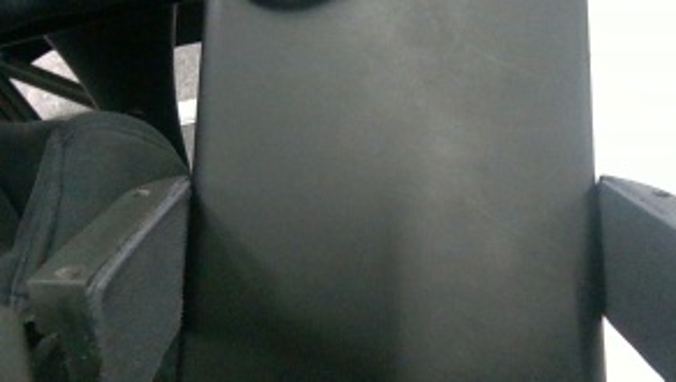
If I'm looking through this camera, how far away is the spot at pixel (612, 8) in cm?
33.3 cm
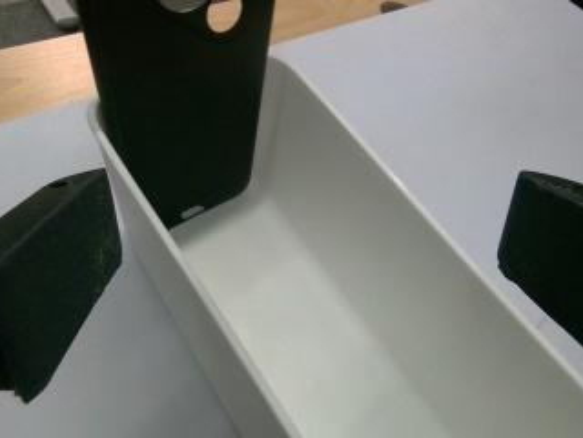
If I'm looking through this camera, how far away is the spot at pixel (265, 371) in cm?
20.1 cm
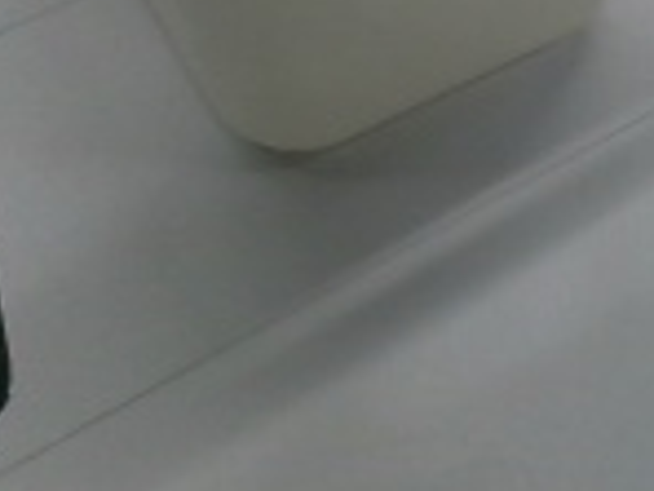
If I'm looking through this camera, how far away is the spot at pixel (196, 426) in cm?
16.9 cm
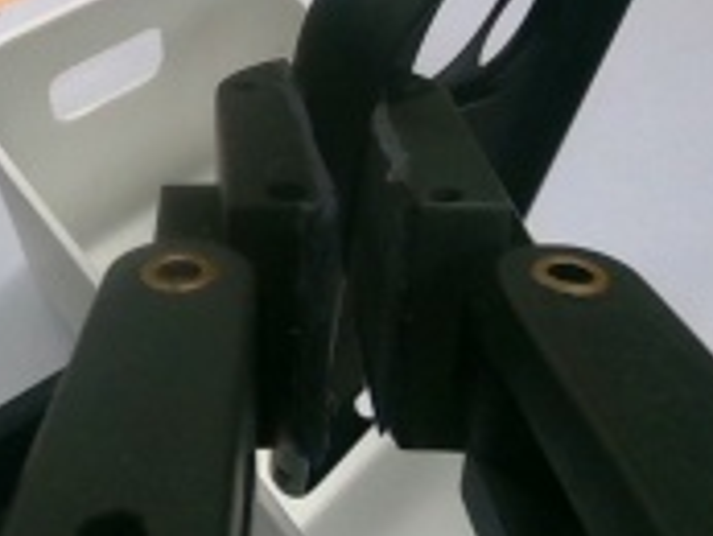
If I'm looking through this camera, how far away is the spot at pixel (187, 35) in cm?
26.9 cm
